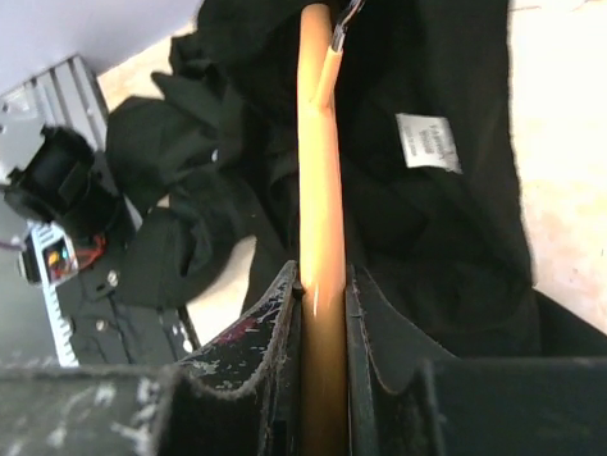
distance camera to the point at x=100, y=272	0.55 meters
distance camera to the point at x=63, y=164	0.48 meters
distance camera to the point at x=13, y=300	0.58 meters
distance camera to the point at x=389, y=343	0.09 meters
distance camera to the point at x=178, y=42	0.59 meters
